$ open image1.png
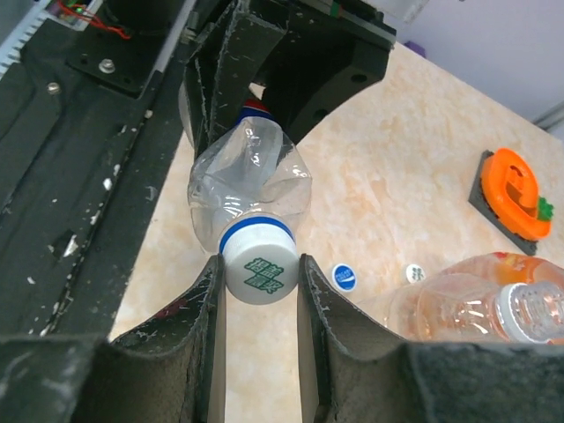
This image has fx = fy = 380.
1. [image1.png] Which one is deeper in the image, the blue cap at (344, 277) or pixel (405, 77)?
Pixel (405, 77).
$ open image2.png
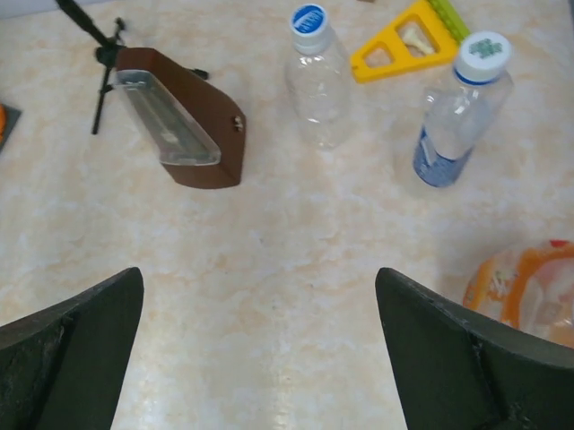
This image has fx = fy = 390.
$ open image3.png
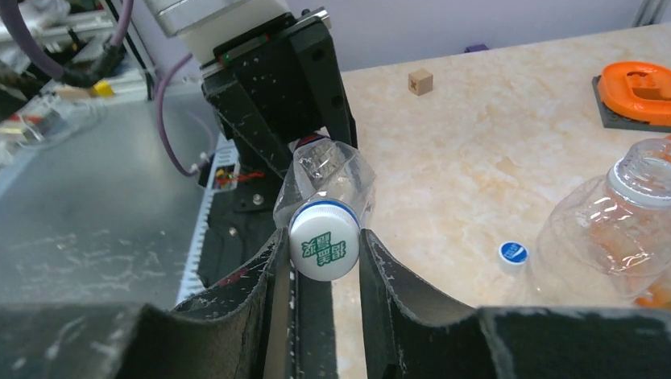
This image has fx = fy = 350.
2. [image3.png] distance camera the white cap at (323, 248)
122 mm.
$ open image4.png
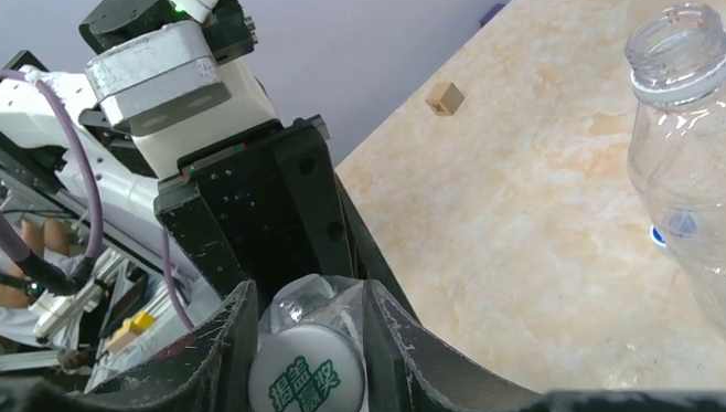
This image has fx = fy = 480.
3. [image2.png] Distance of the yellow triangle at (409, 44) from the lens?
499 mm.
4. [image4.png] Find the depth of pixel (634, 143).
205 mm.
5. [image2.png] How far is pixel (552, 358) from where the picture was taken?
67 mm.
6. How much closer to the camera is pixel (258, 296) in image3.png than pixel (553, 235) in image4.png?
334 mm.
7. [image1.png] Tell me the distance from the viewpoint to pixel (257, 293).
144 mm.
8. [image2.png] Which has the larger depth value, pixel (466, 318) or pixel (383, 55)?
Pixel (383, 55).
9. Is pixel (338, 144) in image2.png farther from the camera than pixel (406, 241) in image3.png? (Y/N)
Y.
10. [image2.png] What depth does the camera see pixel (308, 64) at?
327 mm.
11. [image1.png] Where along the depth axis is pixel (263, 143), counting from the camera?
189 mm.
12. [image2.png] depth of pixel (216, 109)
440 mm.
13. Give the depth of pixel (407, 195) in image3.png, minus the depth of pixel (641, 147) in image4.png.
243 mm.
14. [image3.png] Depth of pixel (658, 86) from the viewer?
487 mm.
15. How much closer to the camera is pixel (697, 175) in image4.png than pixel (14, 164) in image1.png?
99 mm.
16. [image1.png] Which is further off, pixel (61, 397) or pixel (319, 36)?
Pixel (319, 36).
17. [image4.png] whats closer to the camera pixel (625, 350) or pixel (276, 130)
Pixel (276, 130).
